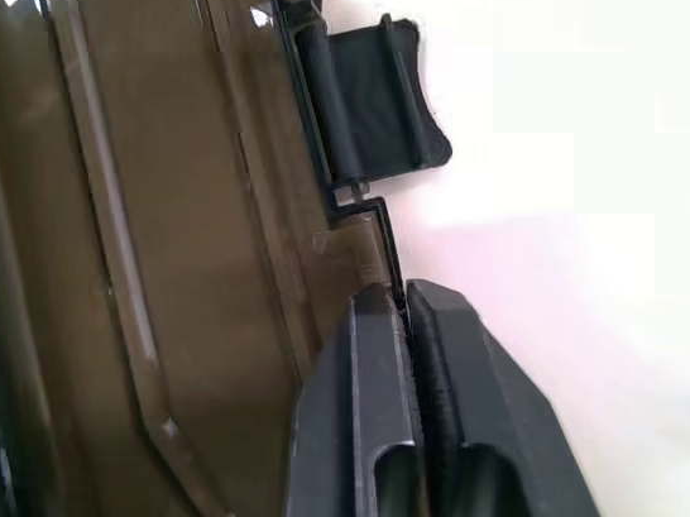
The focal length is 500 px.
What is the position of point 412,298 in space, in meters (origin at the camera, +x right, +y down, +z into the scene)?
(0.012, 0.007, 0.089)

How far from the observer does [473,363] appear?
0.07 meters

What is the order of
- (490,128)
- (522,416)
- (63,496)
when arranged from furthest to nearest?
1. (490,128)
2. (63,496)
3. (522,416)

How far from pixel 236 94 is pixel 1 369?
7.0 cm

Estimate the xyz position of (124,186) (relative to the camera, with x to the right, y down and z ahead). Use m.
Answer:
(-0.044, -0.014, 0.099)

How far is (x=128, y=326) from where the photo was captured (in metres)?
0.09

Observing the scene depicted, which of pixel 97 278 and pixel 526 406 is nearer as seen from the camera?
pixel 526 406

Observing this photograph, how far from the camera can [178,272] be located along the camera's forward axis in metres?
0.10

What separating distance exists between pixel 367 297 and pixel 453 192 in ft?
0.12

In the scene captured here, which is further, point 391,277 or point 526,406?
point 391,277

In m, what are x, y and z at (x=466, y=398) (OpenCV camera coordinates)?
(0.016, 0.018, 0.064)

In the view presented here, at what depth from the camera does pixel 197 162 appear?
4.01 inches

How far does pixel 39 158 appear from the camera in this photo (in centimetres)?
9.6

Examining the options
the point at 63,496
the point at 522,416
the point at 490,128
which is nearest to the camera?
the point at 522,416

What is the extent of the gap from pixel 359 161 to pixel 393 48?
2.4cm

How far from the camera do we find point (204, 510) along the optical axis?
0.09 metres

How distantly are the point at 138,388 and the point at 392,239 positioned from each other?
5.7cm

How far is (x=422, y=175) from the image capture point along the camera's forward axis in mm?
114

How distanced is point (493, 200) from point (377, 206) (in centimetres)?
3.1

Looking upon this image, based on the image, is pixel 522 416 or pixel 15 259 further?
pixel 15 259

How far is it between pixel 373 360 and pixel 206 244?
0.05 metres

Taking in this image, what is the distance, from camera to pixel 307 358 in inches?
3.87

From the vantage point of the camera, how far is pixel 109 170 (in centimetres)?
9.8
